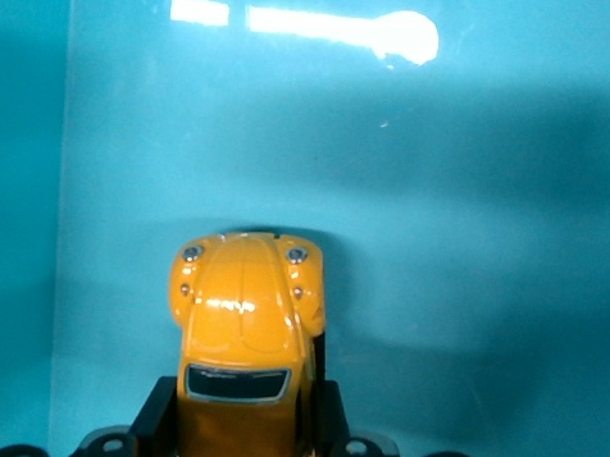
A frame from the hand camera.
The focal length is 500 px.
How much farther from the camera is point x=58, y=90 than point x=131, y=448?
about 55 millimetres
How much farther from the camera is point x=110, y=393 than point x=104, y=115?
about 33 millimetres
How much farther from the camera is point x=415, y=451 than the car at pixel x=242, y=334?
about 56 millimetres
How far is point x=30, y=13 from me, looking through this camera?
about 148 millimetres
